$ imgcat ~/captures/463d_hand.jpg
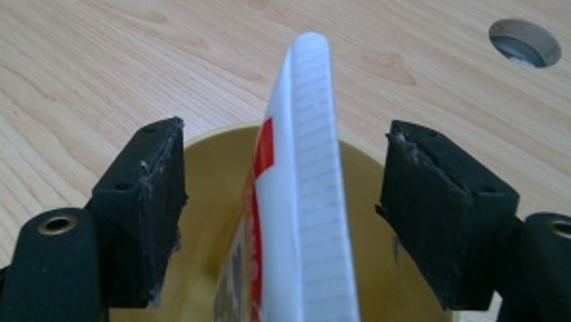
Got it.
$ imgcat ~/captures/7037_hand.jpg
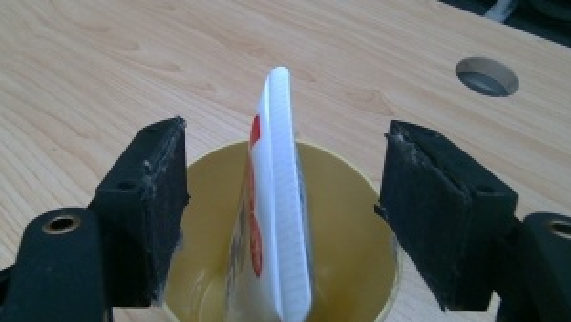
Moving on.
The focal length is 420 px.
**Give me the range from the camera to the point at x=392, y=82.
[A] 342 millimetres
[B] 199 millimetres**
A

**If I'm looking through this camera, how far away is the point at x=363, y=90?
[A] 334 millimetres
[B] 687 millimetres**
A

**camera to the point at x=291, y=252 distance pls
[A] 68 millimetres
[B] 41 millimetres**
A

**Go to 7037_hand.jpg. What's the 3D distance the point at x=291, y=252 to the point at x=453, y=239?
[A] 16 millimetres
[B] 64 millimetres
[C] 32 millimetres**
C

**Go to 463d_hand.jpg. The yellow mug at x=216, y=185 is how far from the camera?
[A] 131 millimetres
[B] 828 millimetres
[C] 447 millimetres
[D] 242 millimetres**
A

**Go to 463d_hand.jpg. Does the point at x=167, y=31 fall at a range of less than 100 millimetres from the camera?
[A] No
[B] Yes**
A

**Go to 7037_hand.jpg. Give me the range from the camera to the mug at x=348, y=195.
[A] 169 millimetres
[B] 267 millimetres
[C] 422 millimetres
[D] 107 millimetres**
A

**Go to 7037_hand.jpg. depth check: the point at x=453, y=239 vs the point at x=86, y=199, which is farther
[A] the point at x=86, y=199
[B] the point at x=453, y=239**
A

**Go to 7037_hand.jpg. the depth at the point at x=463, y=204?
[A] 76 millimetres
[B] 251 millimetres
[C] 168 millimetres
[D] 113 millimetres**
A

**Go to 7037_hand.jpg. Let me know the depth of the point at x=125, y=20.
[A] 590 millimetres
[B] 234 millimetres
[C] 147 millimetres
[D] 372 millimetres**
D

